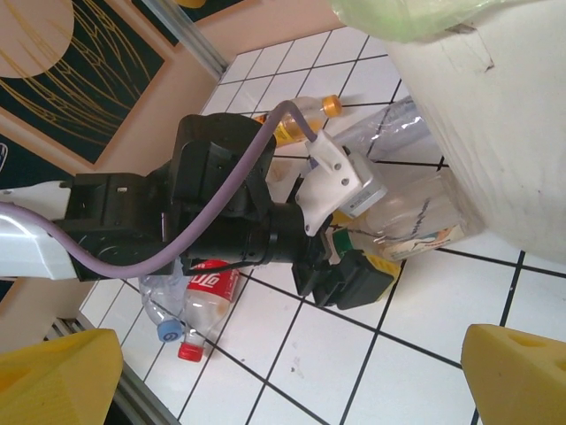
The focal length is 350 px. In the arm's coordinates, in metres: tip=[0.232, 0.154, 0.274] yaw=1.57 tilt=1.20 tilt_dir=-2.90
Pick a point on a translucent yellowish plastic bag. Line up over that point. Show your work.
Translucent yellowish plastic bag: at (403, 21)
Going straight down, the gripper lands: below the image
Error right in the image ≈ 0.059 m
Error up in the image ≈ 0.117 m
Image right, in the arm's axes = (cos(yaw), sin(yaw)) = (cos(1.57), sin(1.57)) = (0.001, 1.000)
Image up, in the arm's axes = (-sin(yaw), cos(yaw)) = (-1.000, 0.001)
Move = error right × image right + error up × image up = 0.059 × (0.001, 1.000) + 0.117 × (-1.000, 0.001) = (-0.117, 0.059) m
New position = tip + move = (0.232, 0.154) + (-0.117, 0.059) = (0.115, 0.213) m
Length of the move = √((-0.117)² + 0.059²) = 0.131 m
Lined up to begin with (within 0.02 m)? 0.131 ≥ 0.02, so no
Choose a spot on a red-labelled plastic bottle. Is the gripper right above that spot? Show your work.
Red-labelled plastic bottle: at (209, 292)
Going straight down, the gripper lands: below the image
Error right in the image ≈ -0.249 m
Error up in the image ≈ 0.167 m
Image right, in the arm's axes = (cos(yaw), sin(yaw)) = (cos(1.57), sin(1.57)) = (0.001, 1.000)
Image up, in the arm's axes = (-sin(yaw), cos(yaw)) = (-1.000, 0.001)
Move = error right × image right + error up × image up = -0.249 × (0.001, 1.000) + 0.167 × (-1.000, 0.001) = (-0.167, -0.249) m
New position = tip + move = (0.232, 0.154) + (-0.167, -0.249) = (0.065, -0.095) m
Length of the move = √((-0.167)² + (-0.249)²) = 0.300 m
Lined up (within 0.02 m)? 0.300 ≥ 0.02, so no
